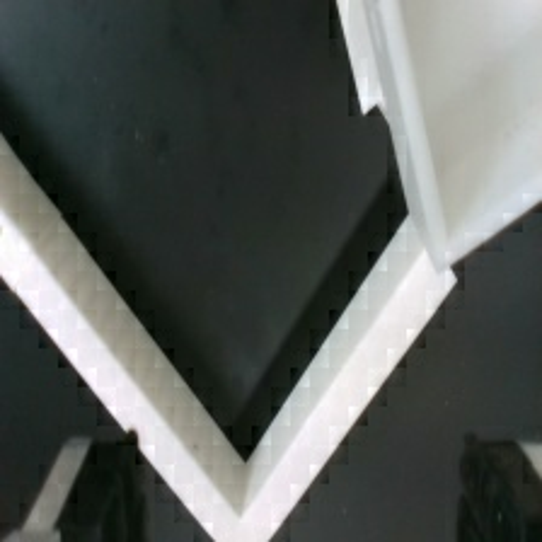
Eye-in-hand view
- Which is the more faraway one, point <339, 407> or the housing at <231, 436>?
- the housing at <231, 436>
